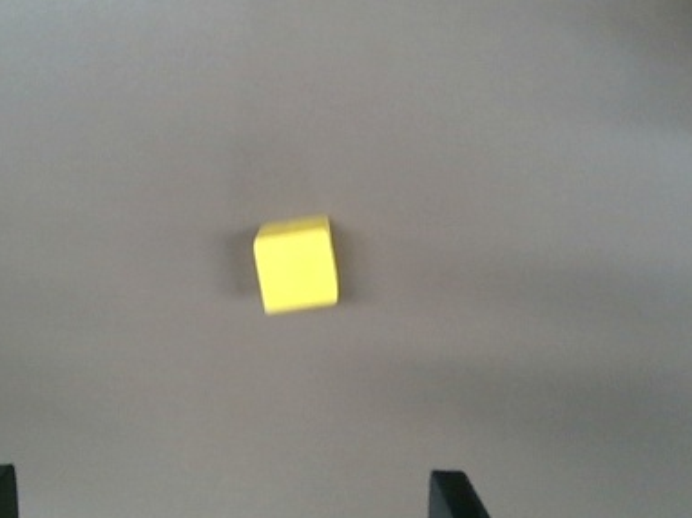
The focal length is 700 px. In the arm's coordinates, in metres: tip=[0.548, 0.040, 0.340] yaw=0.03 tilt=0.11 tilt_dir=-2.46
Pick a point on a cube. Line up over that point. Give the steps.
Cube: pixel (296, 267)
Spot straight below the gripper: (294, 242)
Gap right in the image ≈ 0.002 m
Gap up in the image ≈ -0.016 m
Image right, in the arm's axes = (cos(yaw), sin(yaw)) = (cos(0.03), sin(0.03)) = (1.000, 0.030)
Image up, in the arm's axes = (-sin(yaw), cos(yaw)) = (-0.030, 1.000)
Move = gap right × image right + gap up × image up = 0.002 × (1.000, 0.030) + (-0.016) × (-0.030, 1.000) = (0.002, -0.016) m
New position = tip + move = (0.548, 0.040) + (0.002, -0.016) = (0.550, 0.024) m
Length of the move = √(0.002² + (-0.016)²) = 0.016 m
Already lined up (within 0.02 m)? 0.016 < 0.02, so yes
